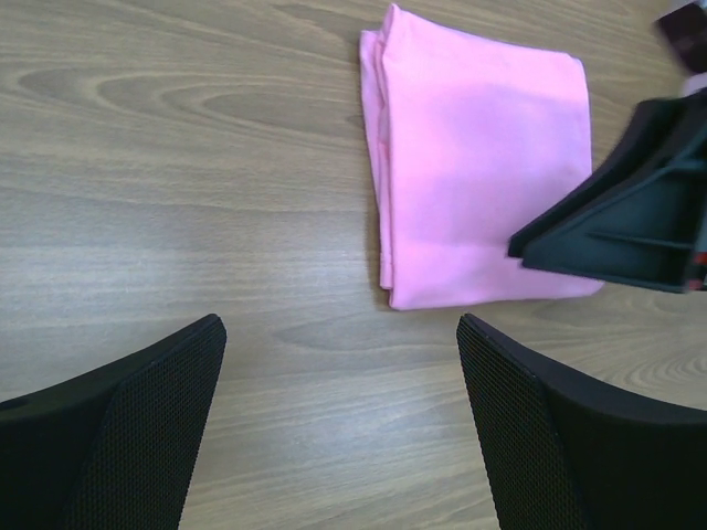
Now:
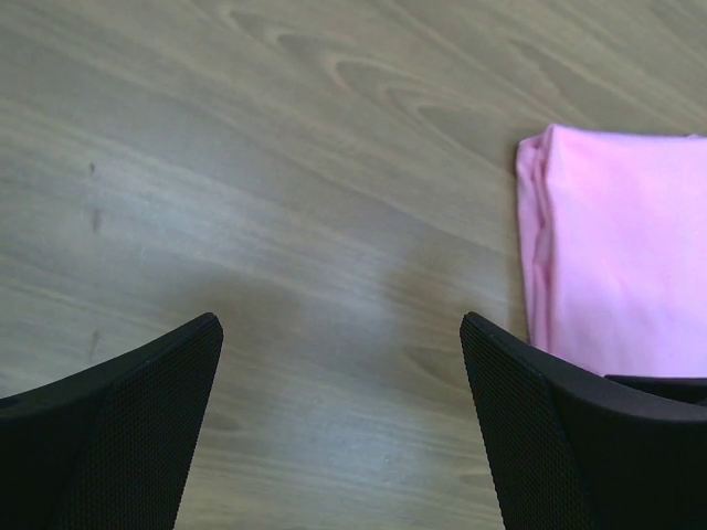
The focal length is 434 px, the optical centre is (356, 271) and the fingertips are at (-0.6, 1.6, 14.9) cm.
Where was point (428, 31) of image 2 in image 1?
[184, 24]
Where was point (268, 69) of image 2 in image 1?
[22, 116]
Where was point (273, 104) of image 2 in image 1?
[43, 150]
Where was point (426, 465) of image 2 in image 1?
[338, 432]
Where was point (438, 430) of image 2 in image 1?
[339, 395]
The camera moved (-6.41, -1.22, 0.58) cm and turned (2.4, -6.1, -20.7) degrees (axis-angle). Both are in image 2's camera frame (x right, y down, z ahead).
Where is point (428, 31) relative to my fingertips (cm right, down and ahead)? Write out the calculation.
Match in image 1: (184, 24)
Lens distortion: small
Without the rotation = (184, 24) rotated by (-2.4, 6.1, 20.7) degrees = (327, 19)
Parallax in x = 327 - 428 = -101 px
Pixels from centre = 327 - 356 = -29 px
Depth = (focal length * move right - pixels from centre * move ahead) / parallax = (434 * (-6.41) - (-29) * 0.58) / (-101) = (-2781.94 - (-16.82)) / (-101) = -2765.12 / (-101) = 27.4 cm
Right of the camera: about 4.5 cm
Down from the camera: about -15.4 cm
Offset = (right, down, depth) - fingertips = (4.5, -15.4, 27.4) - (-0.6, 1.6, 14.9) = (5.1, -17.0, 12.5) cm
Would closing now pinch that exact spot? no
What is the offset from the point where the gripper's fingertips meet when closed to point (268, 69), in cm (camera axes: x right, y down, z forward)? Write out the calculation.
Match in image 1: (22, 116)
Lens distortion: small
Without the rotation = (22, 116) rotated by (-2.4, 6.1, 20.7) degrees = (159, 54)
Parallax in x = 159 - 268 = -109 px
Pixels from centre = 159 - 356 = -197 px
Depth = (focal length * move right - pixels from centre * move ahead) / parallax = (434 * (-6.41) - (-197) * 0.58) / (-109) = (-2781.94 - (-114.26)) / (-109) = -2667.68 / (-109) = 24.5 cm
Right of the camera = (x - centre x) * depth / focal length = (268 - 356) * 24.5 / 434 = -5.0 cm
Down from the camera = (y - centre y) * depth / focal length = (69 - 271) * 24.5 / 434 = -11.4 cm
Offset = (right, down, depth) - fingertips = (-5.0, -11.4, 24.5) - (-0.6, 1.6, 14.9) = (-4.4, -13.0, 9.6) cm
Would closing now pinch that exact spot? no
